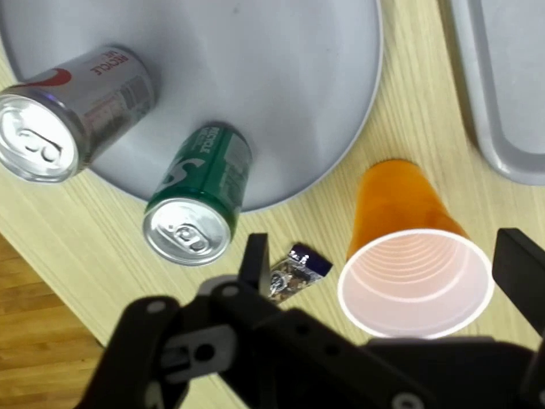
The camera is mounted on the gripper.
Quick one: depth of point (288, 244)? -> The depth is 392 mm.
How far does the green Sprite can at (213, 170) lie from the point of view of this shot? -> That's 273 mm.
Point (198, 249) is how far from the camera? -> I'd say 268 mm.
